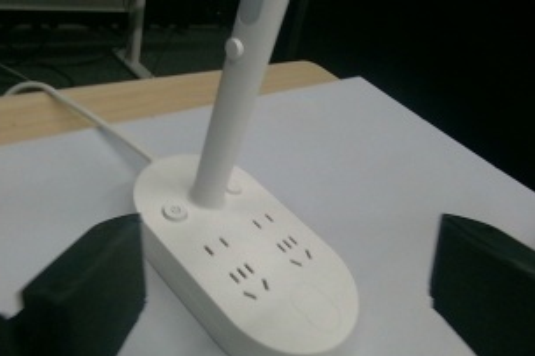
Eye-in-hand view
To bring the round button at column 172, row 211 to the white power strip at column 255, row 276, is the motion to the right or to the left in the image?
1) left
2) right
2

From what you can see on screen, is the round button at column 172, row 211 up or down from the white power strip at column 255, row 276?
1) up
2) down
1

